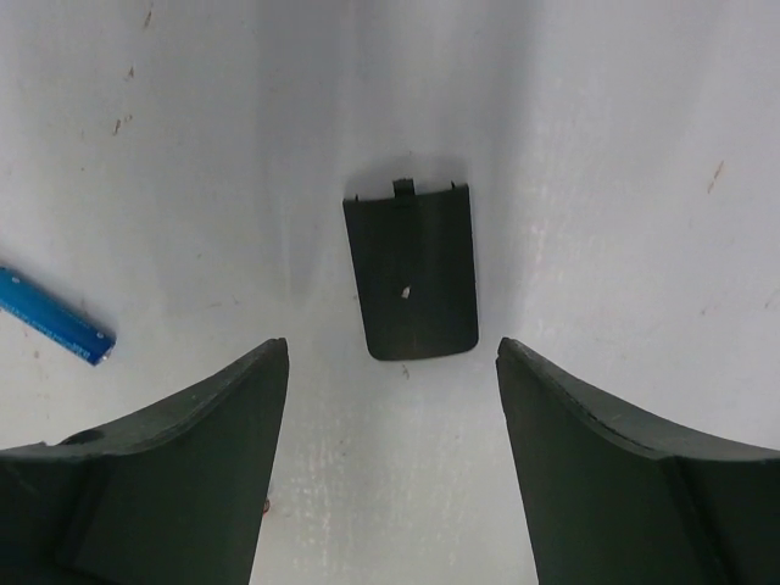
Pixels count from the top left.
Q: Is the target, the blue battery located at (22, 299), left or right of where the fingers are? Tell me briefly.
A: It's left for the blue battery.
Q: What forward distance along the gripper's pointing direction separates the fingertips from the blue battery? Tell me briefly.
A: That'd be 1.5 cm.
